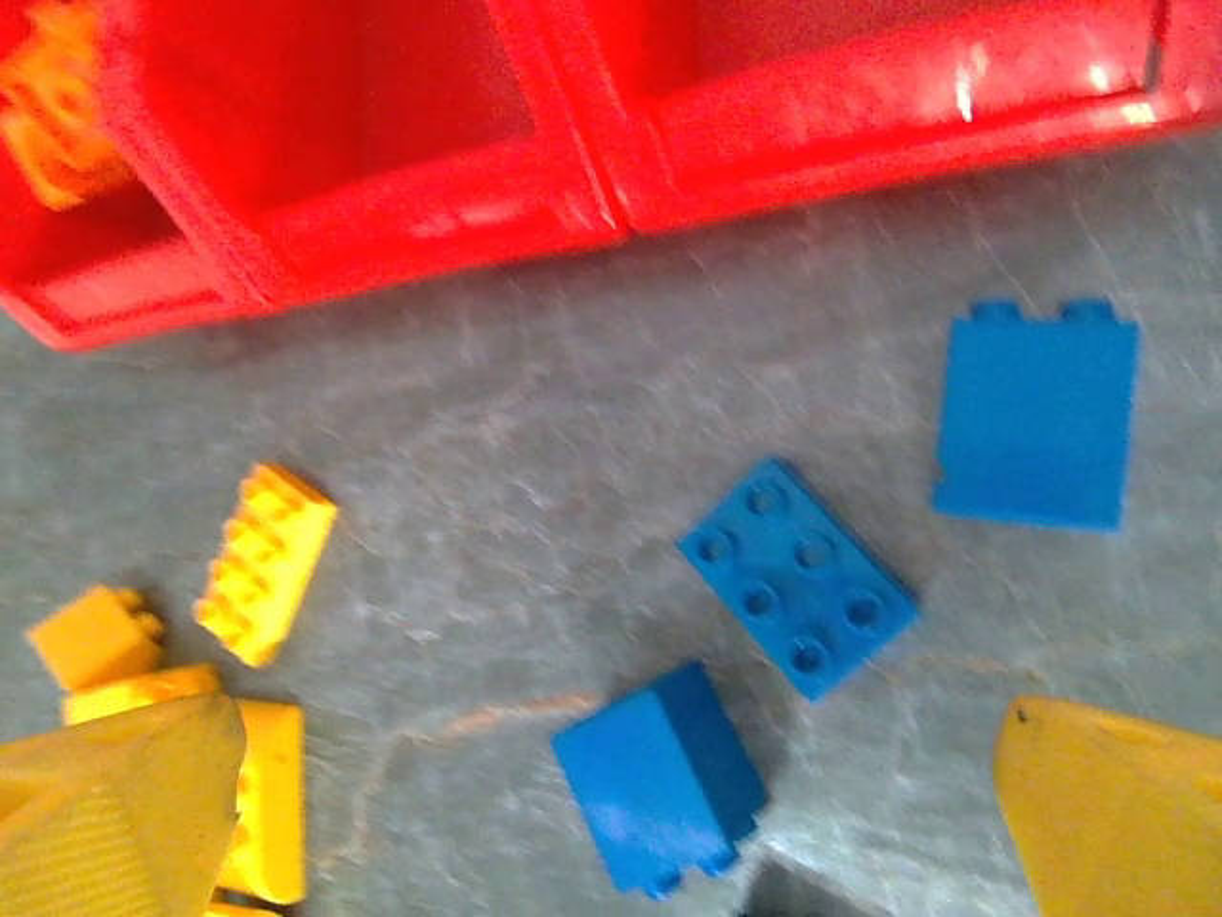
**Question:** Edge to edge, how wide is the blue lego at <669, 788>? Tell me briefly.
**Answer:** Approximately 1.7 in.

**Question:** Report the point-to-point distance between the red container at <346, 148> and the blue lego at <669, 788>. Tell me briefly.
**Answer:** It's about 8.7 in.

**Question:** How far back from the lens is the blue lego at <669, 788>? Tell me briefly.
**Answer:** Looks like 6.5 in.

